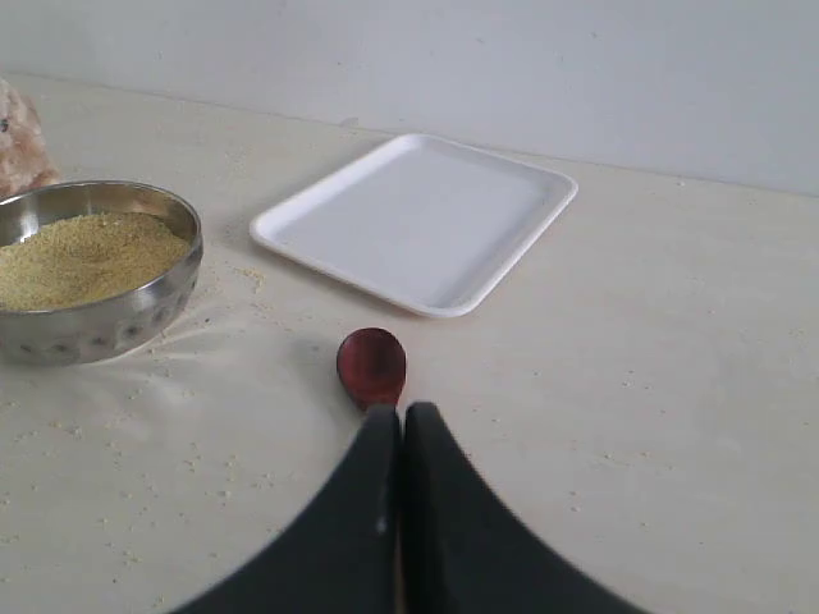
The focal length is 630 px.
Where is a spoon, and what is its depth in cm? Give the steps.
Position in the image: (371, 369)
Edge pixels: (337, 369), (406, 369)
Apparent size = 406 - 337 = 69 px
Actual size ~ 4.1 cm
Depth = focal length * actual size / apparent size = 630 * 4.1 / 69 = 37.4 cm
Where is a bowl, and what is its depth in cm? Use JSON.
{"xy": [104, 326], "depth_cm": 32.8}
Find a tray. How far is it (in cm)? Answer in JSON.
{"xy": [416, 219], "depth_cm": 53.9}
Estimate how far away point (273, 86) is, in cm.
70.0
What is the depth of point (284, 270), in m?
0.47
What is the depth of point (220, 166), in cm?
60.0
